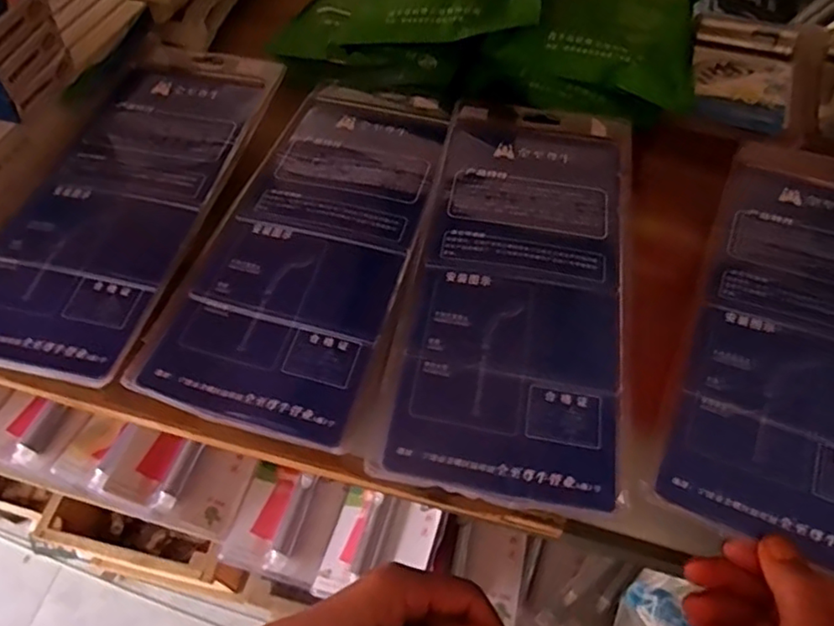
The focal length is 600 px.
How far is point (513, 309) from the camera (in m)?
0.393
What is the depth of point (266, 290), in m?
0.415
